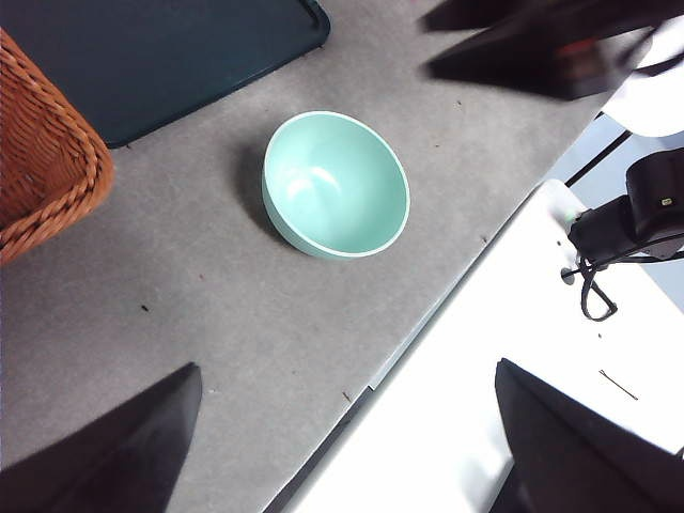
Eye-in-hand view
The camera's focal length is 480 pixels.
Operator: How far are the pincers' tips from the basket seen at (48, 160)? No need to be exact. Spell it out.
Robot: Two hundred seventy-two millimetres.
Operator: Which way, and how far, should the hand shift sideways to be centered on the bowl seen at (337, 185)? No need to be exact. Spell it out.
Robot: Twelve millimetres left.
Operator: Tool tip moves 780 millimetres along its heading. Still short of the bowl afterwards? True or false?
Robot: False.
